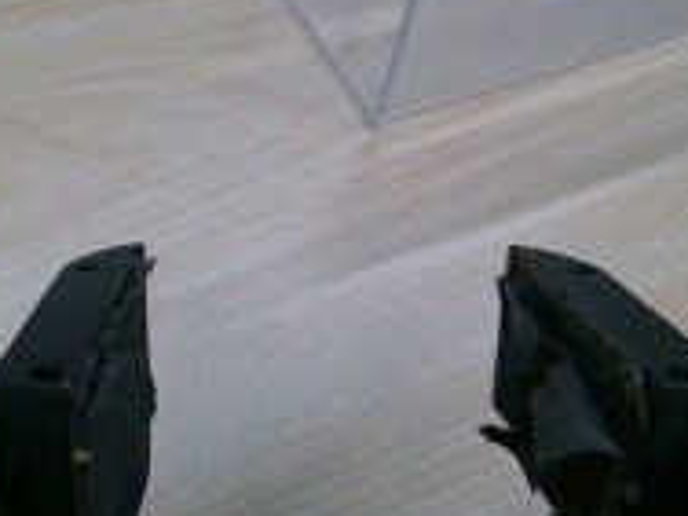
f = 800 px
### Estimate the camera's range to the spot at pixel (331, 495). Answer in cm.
13.9 cm

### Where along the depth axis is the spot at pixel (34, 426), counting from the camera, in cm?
6.9 cm

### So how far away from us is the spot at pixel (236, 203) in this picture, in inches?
6.6 in

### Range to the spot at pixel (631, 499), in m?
0.077 m

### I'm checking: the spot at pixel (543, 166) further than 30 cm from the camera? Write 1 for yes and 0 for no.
0

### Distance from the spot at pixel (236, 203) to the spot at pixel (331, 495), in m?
0.065 m

